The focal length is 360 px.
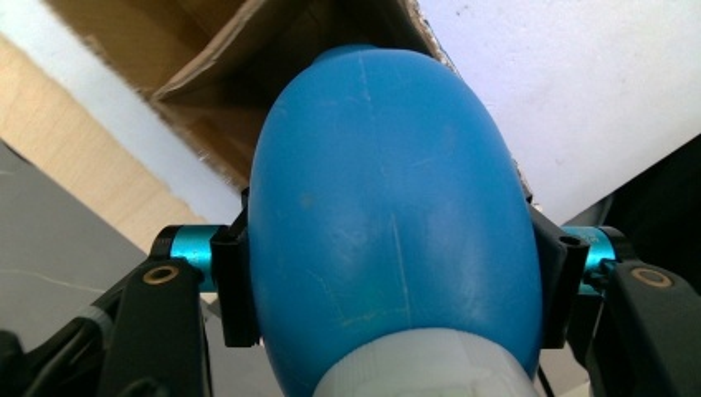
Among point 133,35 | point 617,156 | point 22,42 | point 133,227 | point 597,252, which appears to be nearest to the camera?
point 597,252

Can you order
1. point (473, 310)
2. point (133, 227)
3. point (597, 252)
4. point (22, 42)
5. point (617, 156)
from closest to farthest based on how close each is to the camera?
point (473, 310), point (597, 252), point (22, 42), point (617, 156), point (133, 227)

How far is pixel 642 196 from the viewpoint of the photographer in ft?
1.332

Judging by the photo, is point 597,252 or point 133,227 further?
point 133,227

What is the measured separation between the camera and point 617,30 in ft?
0.944

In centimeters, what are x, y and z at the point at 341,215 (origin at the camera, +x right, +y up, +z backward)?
(-0.1, -0.3, -6.8)

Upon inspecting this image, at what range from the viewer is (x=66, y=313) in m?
1.292

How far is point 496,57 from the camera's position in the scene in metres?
0.291

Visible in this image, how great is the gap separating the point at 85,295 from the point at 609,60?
1.587 m

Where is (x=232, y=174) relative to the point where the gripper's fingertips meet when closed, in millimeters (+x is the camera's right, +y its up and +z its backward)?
(-60, 16, -39)

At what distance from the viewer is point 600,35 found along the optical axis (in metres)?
0.289

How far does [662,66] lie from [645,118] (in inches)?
1.67

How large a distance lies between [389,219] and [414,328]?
20 millimetres

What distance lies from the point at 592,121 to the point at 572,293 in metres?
0.299

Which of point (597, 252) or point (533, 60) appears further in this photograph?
point (533, 60)

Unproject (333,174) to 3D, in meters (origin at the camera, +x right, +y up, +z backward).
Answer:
(-0.003, 0.005, -0.071)

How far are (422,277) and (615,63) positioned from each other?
13.33 inches

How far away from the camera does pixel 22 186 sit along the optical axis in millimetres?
1113

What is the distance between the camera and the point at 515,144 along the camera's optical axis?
12.52 inches

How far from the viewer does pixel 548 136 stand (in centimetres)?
31.7

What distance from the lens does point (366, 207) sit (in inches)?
2.68

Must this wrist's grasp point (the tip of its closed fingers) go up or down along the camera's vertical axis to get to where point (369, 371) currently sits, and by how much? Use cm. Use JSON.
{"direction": "down", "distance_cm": 2.0}

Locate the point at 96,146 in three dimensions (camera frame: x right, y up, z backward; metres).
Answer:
(-0.233, 0.047, -0.328)

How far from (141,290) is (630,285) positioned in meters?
0.092

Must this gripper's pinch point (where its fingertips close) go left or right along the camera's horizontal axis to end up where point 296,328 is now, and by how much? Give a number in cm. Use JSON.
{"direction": "left", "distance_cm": 2.0}

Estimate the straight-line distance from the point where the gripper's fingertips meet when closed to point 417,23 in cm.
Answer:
7.0

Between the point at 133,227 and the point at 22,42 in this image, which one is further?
the point at 133,227
